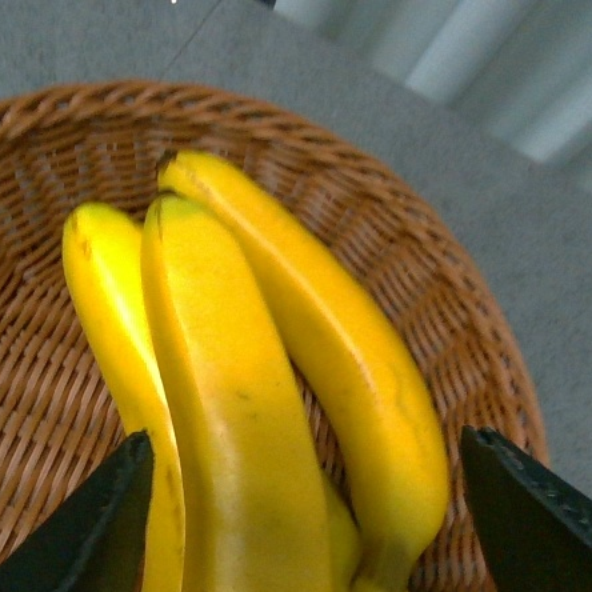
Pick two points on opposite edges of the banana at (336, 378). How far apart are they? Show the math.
Real size ≈ 16.6 cm
Opposite edges: (237, 168), (420, 554)
Size in pixels = √((420 - 237)² + (554 - 168)²) = 427 px
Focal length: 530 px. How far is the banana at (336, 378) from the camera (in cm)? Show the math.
Distance from the camera = focal length · real size / size in pixels = 530 · 16.6 / 427 = 20.6 cm
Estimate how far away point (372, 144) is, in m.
0.359
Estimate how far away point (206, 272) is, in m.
0.151
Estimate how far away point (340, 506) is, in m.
0.194
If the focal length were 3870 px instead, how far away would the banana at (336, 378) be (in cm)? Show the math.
Distance from the camera = focal length · real size / size in pixels = 3870 · 16.6 / 427 = 150.4 cm
